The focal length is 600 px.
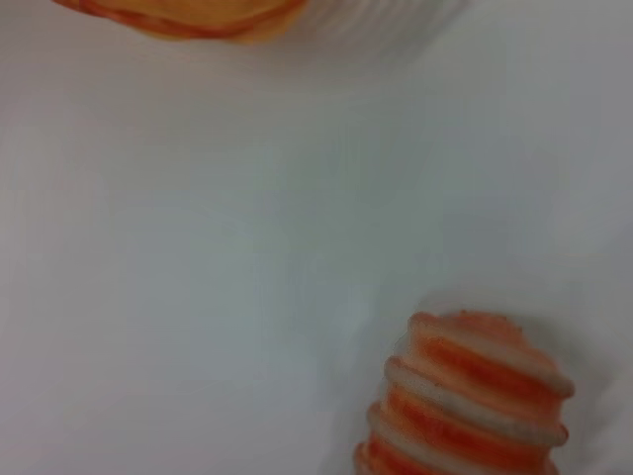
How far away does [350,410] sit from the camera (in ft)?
0.723

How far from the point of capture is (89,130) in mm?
234

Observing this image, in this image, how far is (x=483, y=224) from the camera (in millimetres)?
213

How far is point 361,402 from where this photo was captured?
0.220m

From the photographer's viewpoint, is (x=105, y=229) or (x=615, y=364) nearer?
(x=615, y=364)

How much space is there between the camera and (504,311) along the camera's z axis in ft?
0.695

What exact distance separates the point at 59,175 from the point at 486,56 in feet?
0.547

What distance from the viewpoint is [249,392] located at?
22.6 centimetres

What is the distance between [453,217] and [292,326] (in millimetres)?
71

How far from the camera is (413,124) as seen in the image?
216mm

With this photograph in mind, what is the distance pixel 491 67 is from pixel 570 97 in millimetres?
29

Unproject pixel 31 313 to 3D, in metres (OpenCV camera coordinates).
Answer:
(-0.115, 0.029, 0.239)

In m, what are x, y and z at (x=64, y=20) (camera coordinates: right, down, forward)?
(-0.101, -0.085, 0.236)

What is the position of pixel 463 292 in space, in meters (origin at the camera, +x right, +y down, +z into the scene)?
(0.050, 0.019, 0.214)

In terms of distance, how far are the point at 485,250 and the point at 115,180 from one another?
0.466 feet

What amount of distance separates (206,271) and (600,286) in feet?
0.464

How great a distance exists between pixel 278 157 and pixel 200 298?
6.1cm

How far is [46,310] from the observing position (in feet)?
0.780

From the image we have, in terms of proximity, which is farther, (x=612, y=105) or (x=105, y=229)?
(x=105, y=229)

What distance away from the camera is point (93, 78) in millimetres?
234
